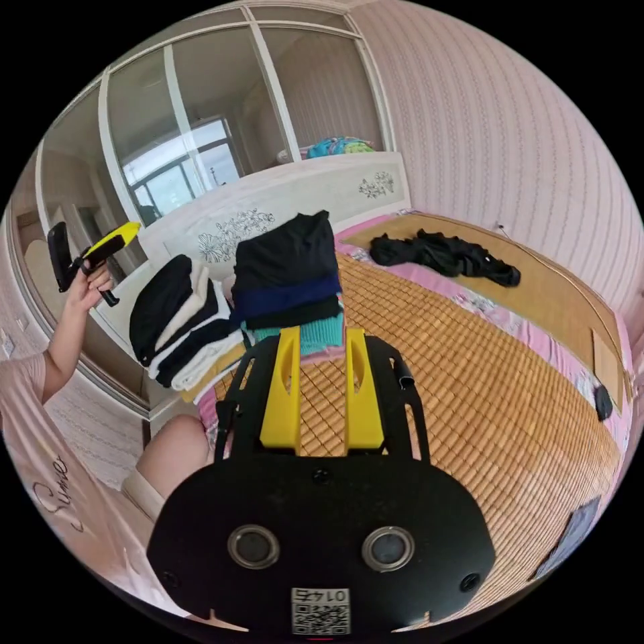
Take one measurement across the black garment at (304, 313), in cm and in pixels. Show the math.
Actual size: about 23.1 cm
Edge pixels: (249, 329), (339, 304)
Size in the image = sqrt((339 - 249)^2 + (329 - 304)^2) = 93 px
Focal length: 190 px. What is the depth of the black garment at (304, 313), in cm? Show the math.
Depth = focal length * actual size / size in the image = 190 * 23.1 / 93 = 47.2 cm
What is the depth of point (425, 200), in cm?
113.2
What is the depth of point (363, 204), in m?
1.045
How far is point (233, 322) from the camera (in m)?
0.484
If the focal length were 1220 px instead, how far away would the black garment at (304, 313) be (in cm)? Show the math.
Depth = focal length * actual size / size in the image = 1220 * 23.1 / 93 = 303.0 cm
